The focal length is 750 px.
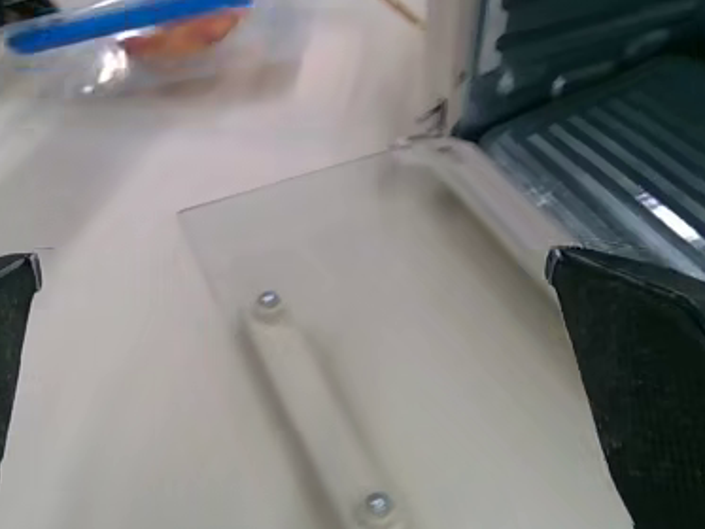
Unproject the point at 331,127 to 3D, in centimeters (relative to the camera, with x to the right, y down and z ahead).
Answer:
(-1.3, -8.3, 45.1)

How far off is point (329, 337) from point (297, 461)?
0.205ft

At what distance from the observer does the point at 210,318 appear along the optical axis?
33.9cm

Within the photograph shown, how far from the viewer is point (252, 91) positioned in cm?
48.0

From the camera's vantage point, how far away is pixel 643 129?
380 millimetres

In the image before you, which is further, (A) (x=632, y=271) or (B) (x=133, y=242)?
(B) (x=133, y=242)

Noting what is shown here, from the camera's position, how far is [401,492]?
279 millimetres

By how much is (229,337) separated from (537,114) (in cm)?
19.3

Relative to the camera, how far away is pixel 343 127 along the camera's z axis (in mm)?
450

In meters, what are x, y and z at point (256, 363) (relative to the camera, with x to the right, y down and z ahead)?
(-0.042, 0.042, 0.321)

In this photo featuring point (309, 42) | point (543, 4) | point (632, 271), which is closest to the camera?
point (632, 271)

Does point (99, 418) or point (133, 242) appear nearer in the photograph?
point (99, 418)

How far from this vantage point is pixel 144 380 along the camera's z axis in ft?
1.030

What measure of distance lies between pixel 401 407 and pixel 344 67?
0.274 metres

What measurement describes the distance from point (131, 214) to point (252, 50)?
157 mm

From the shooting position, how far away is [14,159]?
0.426m

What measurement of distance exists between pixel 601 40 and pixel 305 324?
0.210 meters

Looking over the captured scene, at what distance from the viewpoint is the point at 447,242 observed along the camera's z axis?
37.6 cm

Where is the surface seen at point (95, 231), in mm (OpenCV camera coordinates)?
(-136, -17, 381)

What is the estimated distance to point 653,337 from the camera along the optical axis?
0.083 m

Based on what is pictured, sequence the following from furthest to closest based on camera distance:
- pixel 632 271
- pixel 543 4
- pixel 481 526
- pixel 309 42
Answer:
pixel 309 42, pixel 543 4, pixel 481 526, pixel 632 271

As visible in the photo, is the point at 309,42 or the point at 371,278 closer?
the point at 371,278
